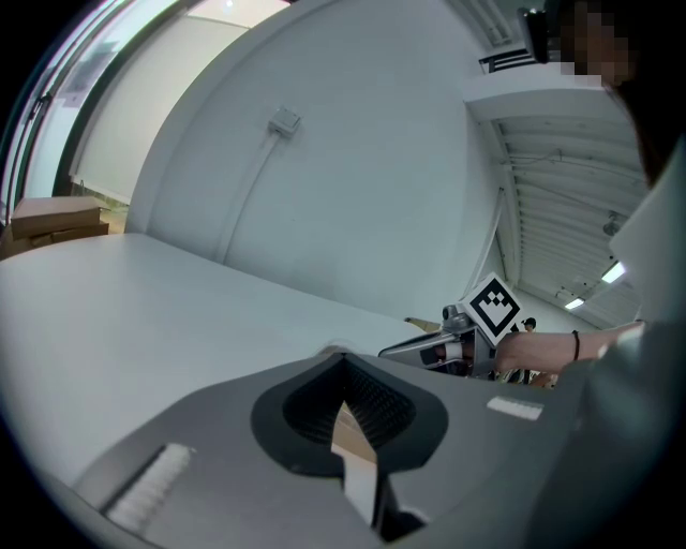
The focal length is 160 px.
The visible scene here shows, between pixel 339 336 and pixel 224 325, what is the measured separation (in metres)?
0.263

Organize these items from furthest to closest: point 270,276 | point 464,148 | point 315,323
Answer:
point 464,148, point 270,276, point 315,323

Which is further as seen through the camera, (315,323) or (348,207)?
(348,207)

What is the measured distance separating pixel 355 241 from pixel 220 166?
55.4 cm

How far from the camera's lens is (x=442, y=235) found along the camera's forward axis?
36.70 inches

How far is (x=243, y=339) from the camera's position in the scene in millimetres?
236

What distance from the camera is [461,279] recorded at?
4.263 feet

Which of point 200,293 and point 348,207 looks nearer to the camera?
point 200,293

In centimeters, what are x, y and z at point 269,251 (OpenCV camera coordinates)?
(-24.9, -7.6, 52.8)

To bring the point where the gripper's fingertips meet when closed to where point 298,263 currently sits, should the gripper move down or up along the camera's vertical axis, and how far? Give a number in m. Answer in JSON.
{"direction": "up", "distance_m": 0.091}

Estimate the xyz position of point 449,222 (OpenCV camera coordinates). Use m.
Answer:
(0.717, -0.340, 0.936)

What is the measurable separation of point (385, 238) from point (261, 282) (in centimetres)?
55.8

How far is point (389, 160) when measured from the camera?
0.608 m

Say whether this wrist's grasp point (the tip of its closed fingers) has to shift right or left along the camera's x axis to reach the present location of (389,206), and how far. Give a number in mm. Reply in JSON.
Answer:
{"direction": "right", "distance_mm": 208}

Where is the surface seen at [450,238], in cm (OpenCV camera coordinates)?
(76.1, -24.5, 99.5)

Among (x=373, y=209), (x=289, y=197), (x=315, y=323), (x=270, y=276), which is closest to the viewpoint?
(x=315, y=323)

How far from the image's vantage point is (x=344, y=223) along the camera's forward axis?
0.619 metres

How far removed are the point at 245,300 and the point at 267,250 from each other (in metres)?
0.236

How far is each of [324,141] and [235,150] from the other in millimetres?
300

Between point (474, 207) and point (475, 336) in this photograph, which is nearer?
point (475, 336)

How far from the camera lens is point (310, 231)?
56.9 centimetres

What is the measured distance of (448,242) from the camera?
0.996m

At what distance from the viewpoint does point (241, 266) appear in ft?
1.640

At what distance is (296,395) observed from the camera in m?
0.055

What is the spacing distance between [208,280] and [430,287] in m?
1.196

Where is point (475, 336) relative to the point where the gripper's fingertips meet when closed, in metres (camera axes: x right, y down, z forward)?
(0.148, 0.020, 0.041)

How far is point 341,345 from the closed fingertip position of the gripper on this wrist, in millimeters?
277
